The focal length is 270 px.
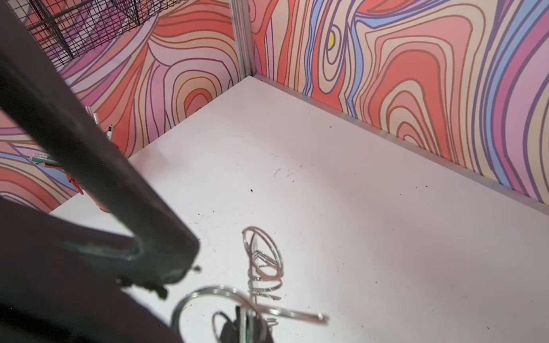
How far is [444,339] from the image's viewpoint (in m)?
0.359

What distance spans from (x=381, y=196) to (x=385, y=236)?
0.249 ft

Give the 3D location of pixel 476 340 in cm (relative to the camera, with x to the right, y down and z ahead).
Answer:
(25.0, 19.9, 35.9)

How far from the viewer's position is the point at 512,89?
1.497 ft

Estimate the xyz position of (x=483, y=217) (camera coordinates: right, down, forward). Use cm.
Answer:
(33.1, 7.1, 47.0)

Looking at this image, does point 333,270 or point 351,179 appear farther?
point 351,179

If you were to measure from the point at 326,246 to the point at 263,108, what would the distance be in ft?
1.255

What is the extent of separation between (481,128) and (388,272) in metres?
0.293

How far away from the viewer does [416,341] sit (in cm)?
35.9

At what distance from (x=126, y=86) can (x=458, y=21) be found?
0.636m

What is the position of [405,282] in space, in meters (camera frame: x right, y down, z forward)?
(0.187, 0.152, 0.406)

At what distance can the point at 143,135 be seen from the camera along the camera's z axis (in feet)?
2.208

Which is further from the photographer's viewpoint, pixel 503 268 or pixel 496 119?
pixel 496 119

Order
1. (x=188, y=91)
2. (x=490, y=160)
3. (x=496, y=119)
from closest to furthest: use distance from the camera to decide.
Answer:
(x=496, y=119) < (x=490, y=160) < (x=188, y=91)

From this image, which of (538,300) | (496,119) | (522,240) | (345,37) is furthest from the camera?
(345,37)

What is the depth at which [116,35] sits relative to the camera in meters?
0.531

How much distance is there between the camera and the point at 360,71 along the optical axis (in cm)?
59.9

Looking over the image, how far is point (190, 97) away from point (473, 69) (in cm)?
60.9

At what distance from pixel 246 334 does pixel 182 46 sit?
0.699m

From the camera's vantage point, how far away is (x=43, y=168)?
518 mm

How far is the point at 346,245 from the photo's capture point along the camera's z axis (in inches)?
17.54

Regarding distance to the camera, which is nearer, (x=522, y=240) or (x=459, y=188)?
(x=522, y=240)

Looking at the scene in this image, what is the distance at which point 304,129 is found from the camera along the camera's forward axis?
63.1 centimetres
